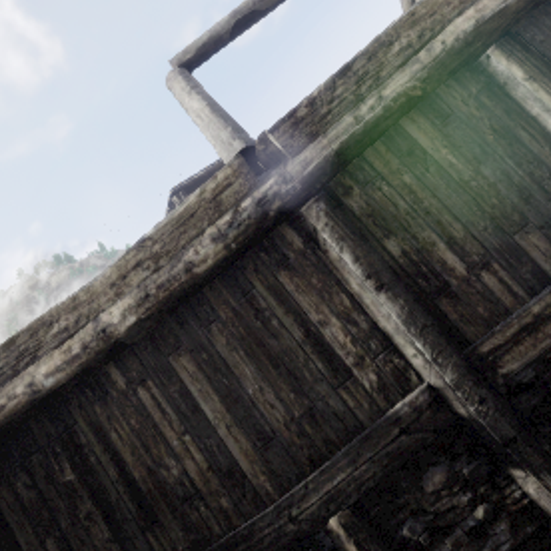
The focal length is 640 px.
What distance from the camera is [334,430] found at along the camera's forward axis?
6.59 m

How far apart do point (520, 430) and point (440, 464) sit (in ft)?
2.53

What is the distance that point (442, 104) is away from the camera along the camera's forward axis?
21.5 ft

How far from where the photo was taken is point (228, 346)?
22.0 feet

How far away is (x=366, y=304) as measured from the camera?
654cm

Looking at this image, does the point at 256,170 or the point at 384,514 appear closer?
the point at 384,514

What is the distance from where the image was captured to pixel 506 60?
6.39 meters

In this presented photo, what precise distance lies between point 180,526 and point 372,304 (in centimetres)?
290

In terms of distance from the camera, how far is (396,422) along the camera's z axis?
6463mm

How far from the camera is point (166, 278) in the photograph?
6.65m

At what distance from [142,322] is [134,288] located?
37 cm

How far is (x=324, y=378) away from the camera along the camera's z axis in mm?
6596

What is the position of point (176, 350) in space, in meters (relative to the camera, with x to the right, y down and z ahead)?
(-1.07, 0.75, 6.74)

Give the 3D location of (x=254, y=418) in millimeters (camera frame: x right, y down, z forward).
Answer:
(-259, 1381, 6650)

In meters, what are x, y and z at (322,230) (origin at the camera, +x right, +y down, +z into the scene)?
(0.43, -0.48, 6.53)

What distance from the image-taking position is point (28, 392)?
669cm

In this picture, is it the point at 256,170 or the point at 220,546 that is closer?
the point at 220,546

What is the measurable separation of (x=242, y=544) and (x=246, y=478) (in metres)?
0.60

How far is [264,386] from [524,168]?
330 centimetres

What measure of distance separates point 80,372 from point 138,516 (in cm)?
154
